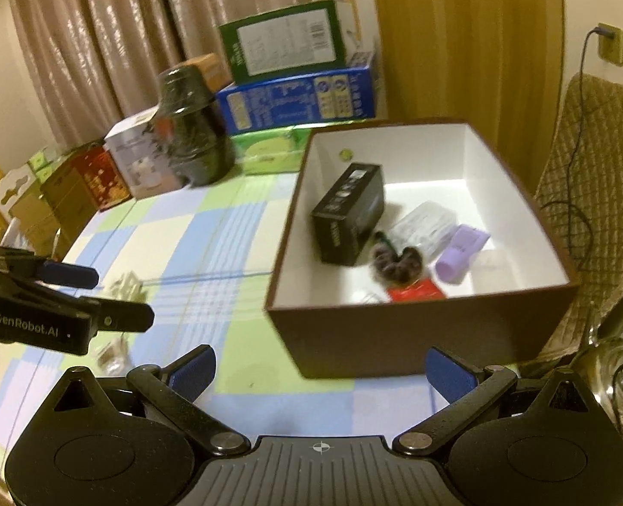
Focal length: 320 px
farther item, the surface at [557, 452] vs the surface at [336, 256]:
the surface at [336, 256]
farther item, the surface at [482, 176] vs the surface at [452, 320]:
the surface at [482, 176]
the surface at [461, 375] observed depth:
9.5 cm
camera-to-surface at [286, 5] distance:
110.7 cm
